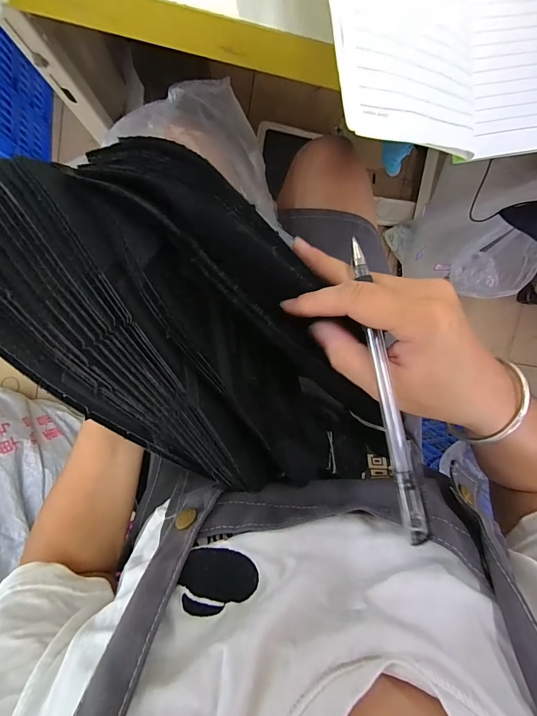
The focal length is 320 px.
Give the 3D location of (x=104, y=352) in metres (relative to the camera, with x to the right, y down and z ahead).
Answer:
(-0.087, -0.003, 0.171)

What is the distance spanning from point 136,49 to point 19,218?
0.732 meters

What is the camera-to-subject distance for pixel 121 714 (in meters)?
0.132

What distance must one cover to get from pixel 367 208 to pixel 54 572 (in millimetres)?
459

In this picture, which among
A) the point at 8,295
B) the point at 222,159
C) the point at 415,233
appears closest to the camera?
the point at 8,295

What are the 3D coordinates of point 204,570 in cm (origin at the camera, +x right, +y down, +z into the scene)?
(-3.7, 12.3, 18.5)

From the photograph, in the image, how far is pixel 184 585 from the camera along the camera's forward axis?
0.178 meters

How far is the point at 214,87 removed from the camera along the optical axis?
14.98 inches

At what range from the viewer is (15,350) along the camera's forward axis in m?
0.157

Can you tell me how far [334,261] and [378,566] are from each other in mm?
187

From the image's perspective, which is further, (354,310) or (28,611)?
(28,611)

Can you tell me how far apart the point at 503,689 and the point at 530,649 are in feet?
0.074

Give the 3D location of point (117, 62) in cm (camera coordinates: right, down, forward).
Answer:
(-33.4, -65.2, 70.6)

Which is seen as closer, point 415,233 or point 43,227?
point 43,227

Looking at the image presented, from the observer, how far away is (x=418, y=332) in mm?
155

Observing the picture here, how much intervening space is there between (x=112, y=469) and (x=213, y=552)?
0.126 m

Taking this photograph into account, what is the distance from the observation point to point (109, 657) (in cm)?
15.3

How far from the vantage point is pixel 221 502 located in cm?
22.9

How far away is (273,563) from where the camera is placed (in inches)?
7.45

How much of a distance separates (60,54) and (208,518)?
64.2 cm

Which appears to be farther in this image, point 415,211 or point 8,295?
point 415,211

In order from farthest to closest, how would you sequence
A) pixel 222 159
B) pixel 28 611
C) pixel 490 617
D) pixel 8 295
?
pixel 222 159, pixel 28 611, pixel 490 617, pixel 8 295

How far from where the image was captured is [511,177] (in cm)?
54.2
